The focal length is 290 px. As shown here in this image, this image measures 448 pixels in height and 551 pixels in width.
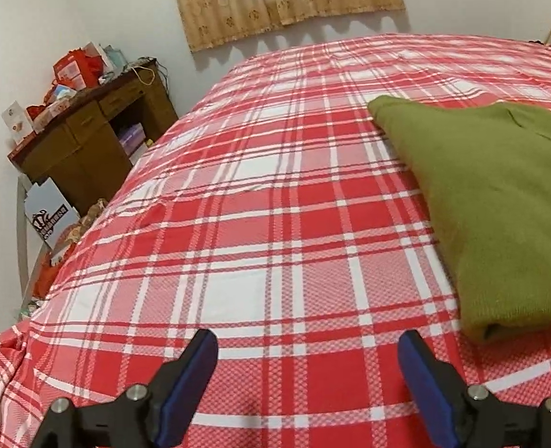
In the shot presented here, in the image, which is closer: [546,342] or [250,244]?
[546,342]

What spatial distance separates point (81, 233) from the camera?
4.134 ft

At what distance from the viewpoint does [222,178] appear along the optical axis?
31.1cm

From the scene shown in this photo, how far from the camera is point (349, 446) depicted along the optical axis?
3.89 inches

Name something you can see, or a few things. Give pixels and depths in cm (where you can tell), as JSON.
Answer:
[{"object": "brown desk", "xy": [90, 137], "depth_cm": 125.7}, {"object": "sweater", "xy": [504, 199]}]

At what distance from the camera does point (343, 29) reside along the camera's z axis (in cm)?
171.9

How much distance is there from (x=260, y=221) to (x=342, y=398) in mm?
151

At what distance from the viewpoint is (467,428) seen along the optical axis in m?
0.050

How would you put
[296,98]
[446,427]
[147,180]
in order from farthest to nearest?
[296,98], [147,180], [446,427]

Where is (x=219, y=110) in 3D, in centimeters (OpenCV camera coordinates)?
(-11.6, -23.0, 55.2)

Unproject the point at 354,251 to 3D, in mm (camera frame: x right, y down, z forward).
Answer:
(52, 17, 185)

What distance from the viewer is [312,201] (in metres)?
0.238

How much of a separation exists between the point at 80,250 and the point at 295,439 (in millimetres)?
319

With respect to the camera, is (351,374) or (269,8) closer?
(351,374)

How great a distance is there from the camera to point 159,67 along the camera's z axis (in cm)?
192.7

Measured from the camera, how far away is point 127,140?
5.317ft

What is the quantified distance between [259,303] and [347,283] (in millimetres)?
56

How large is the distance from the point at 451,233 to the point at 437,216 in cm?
1.9
